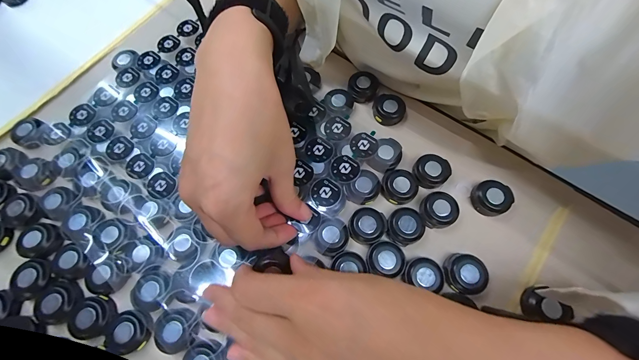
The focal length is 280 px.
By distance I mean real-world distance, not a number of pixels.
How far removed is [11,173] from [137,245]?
0.150 metres

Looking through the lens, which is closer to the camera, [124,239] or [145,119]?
[124,239]

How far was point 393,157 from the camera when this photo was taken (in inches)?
9.59

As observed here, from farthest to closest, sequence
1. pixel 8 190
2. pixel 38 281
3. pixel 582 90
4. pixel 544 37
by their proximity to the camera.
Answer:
pixel 8 190 > pixel 38 281 > pixel 582 90 > pixel 544 37

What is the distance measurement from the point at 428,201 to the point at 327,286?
0.130 meters

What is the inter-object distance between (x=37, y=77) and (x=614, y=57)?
603 mm

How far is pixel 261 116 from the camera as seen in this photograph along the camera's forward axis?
159mm

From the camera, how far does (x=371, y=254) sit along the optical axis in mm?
219

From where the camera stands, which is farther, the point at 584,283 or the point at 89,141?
the point at 89,141

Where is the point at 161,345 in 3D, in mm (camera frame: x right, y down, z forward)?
(-114, 120, 202)

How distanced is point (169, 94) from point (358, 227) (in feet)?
0.726

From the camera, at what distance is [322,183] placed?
237mm

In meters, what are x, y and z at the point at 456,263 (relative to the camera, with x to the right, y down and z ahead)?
(0.105, 0.064, 0.213)

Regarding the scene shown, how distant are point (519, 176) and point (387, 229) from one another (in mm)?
132

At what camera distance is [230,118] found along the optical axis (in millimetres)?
152

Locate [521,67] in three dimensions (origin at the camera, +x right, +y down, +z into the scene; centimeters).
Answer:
(11.2, -6.2, 15.4)

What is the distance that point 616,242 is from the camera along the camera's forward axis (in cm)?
23.1

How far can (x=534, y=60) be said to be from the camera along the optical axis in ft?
0.487

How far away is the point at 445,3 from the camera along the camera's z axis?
0.167 meters

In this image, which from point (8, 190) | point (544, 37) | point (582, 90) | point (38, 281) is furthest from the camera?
point (8, 190)

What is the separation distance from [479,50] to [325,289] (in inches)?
6.31

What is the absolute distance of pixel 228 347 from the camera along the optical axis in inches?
7.88
